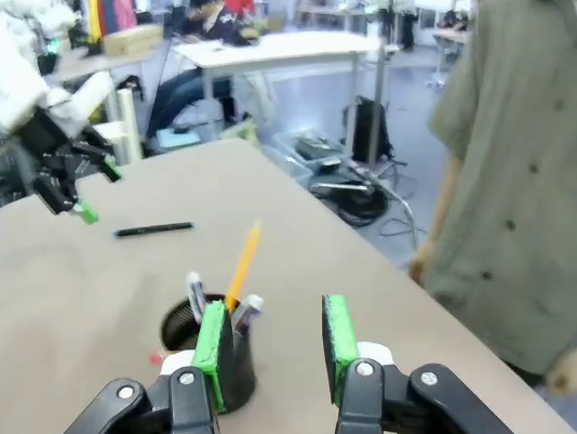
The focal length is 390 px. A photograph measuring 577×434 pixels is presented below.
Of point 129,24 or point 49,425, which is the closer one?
point 49,425

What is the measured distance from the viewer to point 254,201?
674 millimetres

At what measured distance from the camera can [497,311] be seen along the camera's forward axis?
567 mm

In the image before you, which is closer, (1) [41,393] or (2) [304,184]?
(1) [41,393]

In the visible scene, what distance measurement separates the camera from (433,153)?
9.134ft

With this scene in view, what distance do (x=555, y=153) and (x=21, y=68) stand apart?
669mm

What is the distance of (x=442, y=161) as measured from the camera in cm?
267.8

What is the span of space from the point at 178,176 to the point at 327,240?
0.342m

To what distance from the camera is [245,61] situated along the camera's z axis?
173.7 cm

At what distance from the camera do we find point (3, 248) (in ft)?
1.852

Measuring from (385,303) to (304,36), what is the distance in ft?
7.368

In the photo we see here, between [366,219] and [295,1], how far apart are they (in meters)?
4.184

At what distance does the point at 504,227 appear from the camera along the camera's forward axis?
0.520 m

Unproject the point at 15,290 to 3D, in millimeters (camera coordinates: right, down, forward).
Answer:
(-410, 107, 483)

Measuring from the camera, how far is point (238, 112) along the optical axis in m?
2.824

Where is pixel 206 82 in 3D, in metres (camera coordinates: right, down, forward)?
(-0.388, -0.650, 1.793)

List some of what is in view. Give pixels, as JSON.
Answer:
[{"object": "holder", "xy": [240, 379]}]

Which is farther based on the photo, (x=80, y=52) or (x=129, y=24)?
(x=129, y=24)
